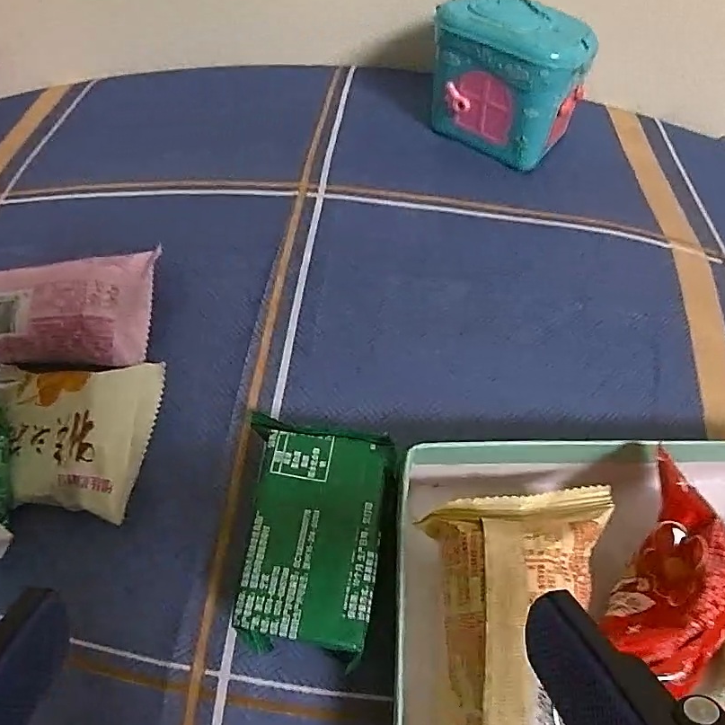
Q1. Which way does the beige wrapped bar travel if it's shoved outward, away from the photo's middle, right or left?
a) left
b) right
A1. b)

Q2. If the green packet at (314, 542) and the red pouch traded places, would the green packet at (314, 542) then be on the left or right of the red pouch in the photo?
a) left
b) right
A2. b)

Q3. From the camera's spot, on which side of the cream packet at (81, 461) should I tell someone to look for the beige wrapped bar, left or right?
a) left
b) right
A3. b)

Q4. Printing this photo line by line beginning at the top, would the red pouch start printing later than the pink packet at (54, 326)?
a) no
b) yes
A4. b)

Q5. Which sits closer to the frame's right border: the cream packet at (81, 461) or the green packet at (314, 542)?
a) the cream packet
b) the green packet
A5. b)

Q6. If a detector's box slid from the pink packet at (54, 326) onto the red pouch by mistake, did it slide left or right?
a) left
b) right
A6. b)

